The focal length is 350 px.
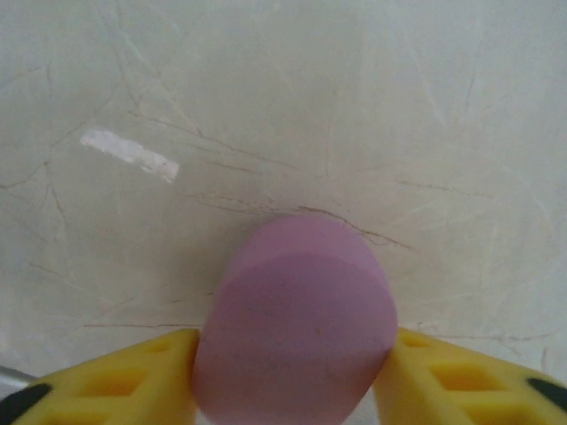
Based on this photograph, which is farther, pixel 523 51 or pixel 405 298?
pixel 405 298

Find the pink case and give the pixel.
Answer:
(297,319)

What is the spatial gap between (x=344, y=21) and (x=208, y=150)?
0.041 metres

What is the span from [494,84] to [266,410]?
8.9 centimetres

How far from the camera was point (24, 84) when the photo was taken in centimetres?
7.8

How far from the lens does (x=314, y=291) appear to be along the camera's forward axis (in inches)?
2.74

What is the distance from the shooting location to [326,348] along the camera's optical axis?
0.074 m

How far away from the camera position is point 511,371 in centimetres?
6.6

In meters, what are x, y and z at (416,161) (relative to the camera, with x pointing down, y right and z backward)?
(-0.012, 0.032, -0.083)

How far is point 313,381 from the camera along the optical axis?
7.7cm

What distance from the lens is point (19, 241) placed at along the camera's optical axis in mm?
94

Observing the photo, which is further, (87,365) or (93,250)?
(93,250)

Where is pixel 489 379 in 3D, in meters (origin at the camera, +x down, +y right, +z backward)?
(0.032, 0.039, -0.066)

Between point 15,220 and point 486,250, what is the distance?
0.125 meters

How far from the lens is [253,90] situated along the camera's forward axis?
0.254 ft

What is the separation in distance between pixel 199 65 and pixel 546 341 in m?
0.123

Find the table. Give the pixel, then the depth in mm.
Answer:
[399,106], 78 mm

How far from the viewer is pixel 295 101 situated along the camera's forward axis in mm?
78
